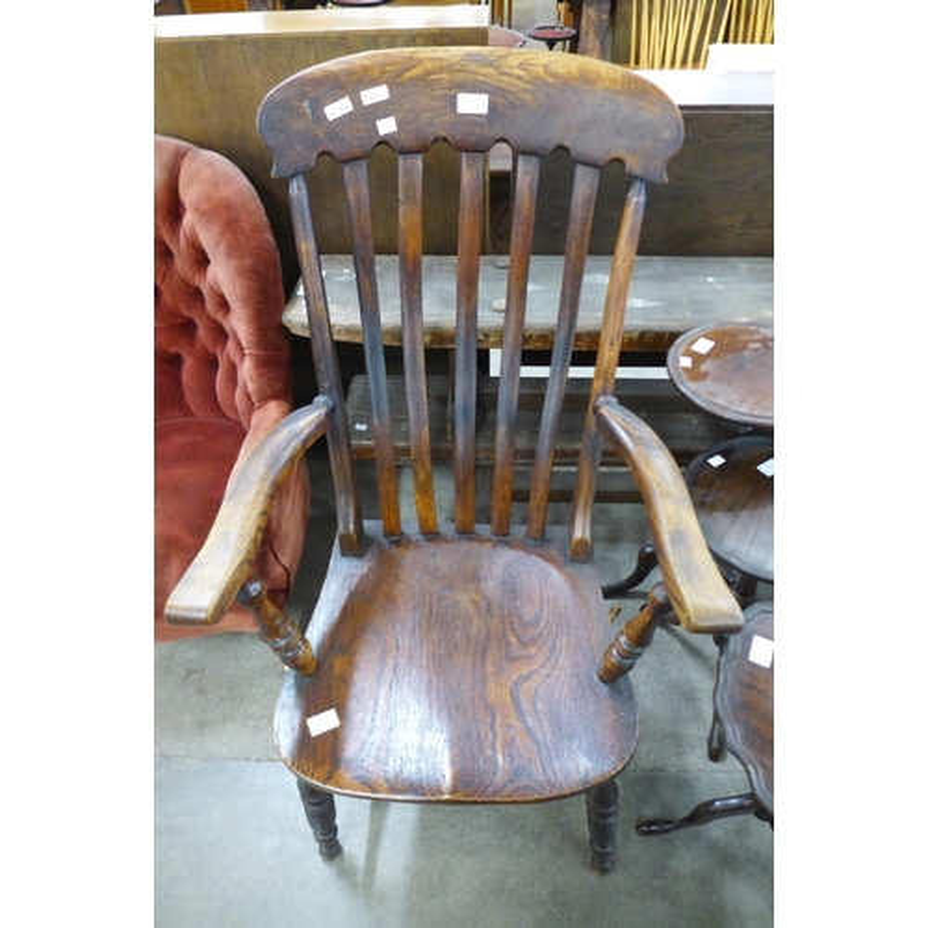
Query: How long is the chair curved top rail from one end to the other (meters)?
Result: 0.51m
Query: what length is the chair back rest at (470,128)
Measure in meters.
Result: 0.60m
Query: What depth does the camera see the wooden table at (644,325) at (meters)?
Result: 1.56m
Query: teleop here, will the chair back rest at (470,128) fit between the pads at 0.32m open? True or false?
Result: false
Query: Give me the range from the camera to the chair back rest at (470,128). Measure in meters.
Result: 1.18m
